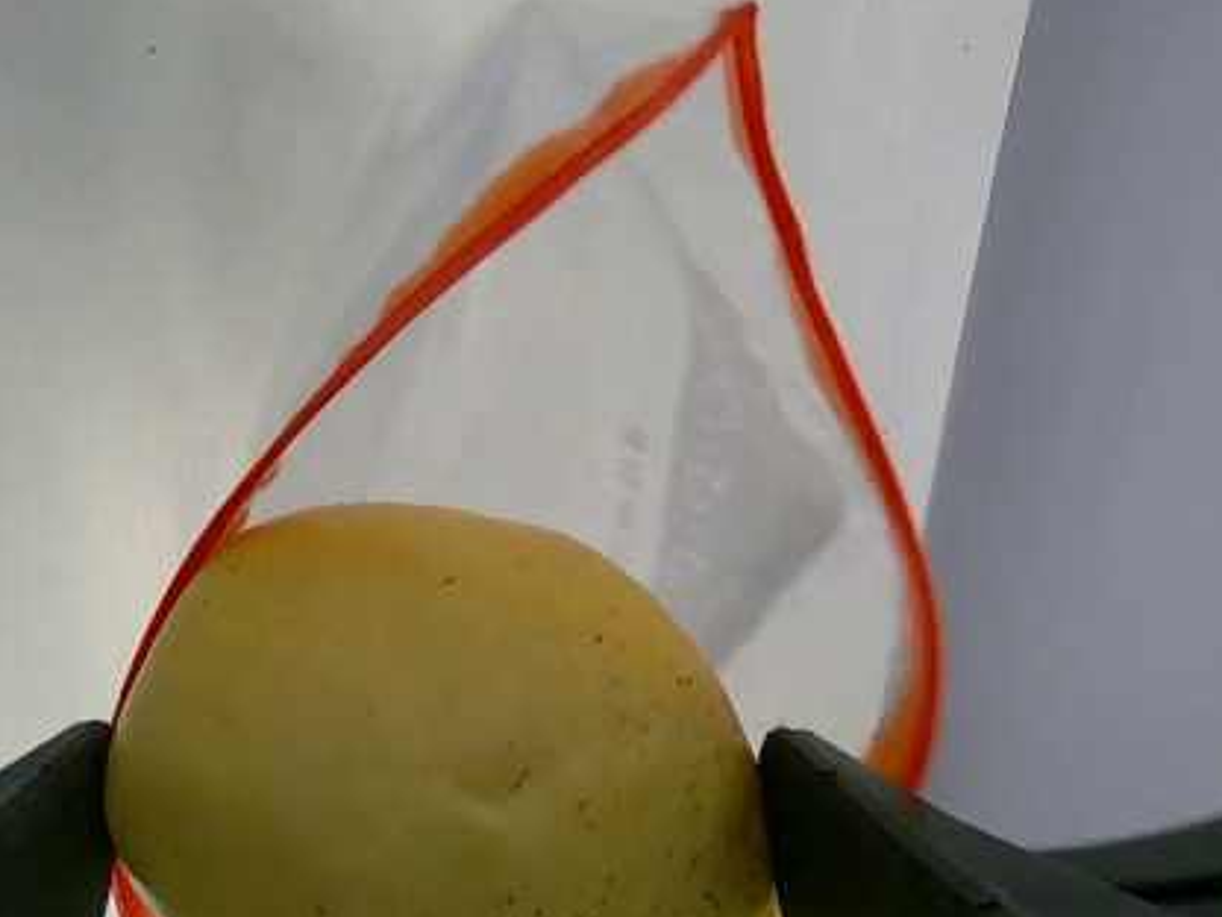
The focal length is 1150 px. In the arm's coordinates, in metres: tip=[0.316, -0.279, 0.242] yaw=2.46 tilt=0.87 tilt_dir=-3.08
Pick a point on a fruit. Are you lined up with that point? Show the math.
Fruit: pixel (447, 792)
Going straight down, the gripper lands at: (451, 758)
Offset right in the image ≈ -0.018 m
Offset up in the image ≈ 0.009 m (measured parallel to the ground, though from here the point appears below the landing spot)
Image right, in the arm's axes = (cos(yaw), sin(yaw)) = (cos(2.46), sin(2.46)) = (-0.777, 0.630)
Image up, in the arm's axes = (-sin(yaw), cos(yaw)) = (-0.630, -0.777)
Move = offset right × image right + offset up × image up = -0.018 × (-0.777, 0.630) + 0.009 × (-0.630, -0.777) = (0.008, -0.018) m
New position = tip + move = (0.316, -0.279) + (0.008, -0.018) = (0.324, -0.297) m
Distance to move = √(0.008² + (-0.018)²) = 0.01970 m
Lined up (within 0.02 m)? 0.01970 < 0.02, so yes
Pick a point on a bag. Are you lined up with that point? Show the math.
Bag: pixel (712, 468)
Going straight down, the gripper lands at: (451, 758)
Offset right in the image ≈ 0.348 m
Offset up in the image ≈ -0.041 m (measured parallel to the ground, though from here the point appears above the landing spot)
Image right, in the arm's axes = (cos(yaw), sin(yaw)) = (cos(2.46), sin(2.46)) = (-0.777, 0.630)
Image up, in the arm's axes = (-sin(yaw), cos(yaw)) = (-0.630, -0.777)
Move = offset right × image right + offset up × image up = 0.348 × (-0.777, 0.630) + (-0.041) × (-0.630, -0.777) = (-0.245, 0.251) m
New position = tip + move = (0.316, -0.279) + (-0.245, 0.251) = (0.071, -0.028) m
Distance to move = √((-0.245)² + 0.251²) = 0.351 m
Lined up (within 0.02 m)? 0.351 ≥ 0.02, so no
